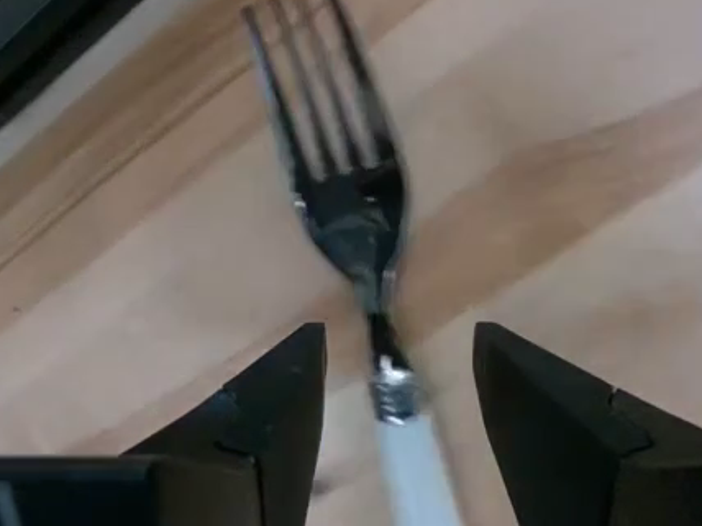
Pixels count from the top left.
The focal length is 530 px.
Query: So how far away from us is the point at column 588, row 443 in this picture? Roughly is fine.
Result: 65 millimetres
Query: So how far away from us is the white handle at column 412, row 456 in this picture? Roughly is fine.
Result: 114 millimetres
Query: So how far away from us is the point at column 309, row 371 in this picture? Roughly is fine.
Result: 82 millimetres
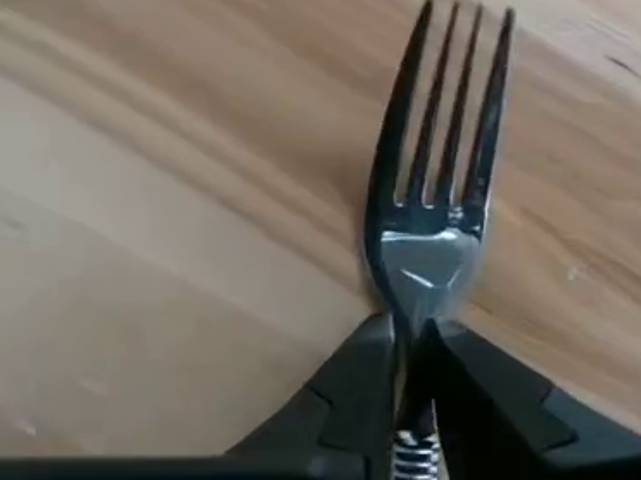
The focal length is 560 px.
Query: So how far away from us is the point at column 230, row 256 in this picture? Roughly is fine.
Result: 104 millimetres
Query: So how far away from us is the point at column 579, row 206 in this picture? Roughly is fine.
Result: 108 millimetres
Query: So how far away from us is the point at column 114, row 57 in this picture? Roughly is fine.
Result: 101 millimetres
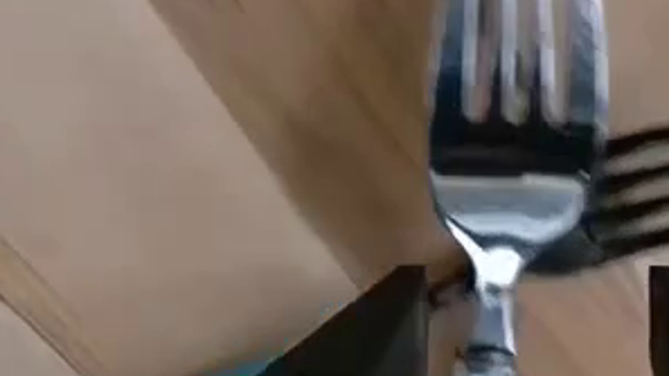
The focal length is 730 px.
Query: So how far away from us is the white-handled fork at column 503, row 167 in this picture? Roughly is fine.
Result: 103 millimetres
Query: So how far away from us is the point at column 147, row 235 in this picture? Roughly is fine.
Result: 132 millimetres
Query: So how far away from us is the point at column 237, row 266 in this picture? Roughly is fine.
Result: 133 millimetres
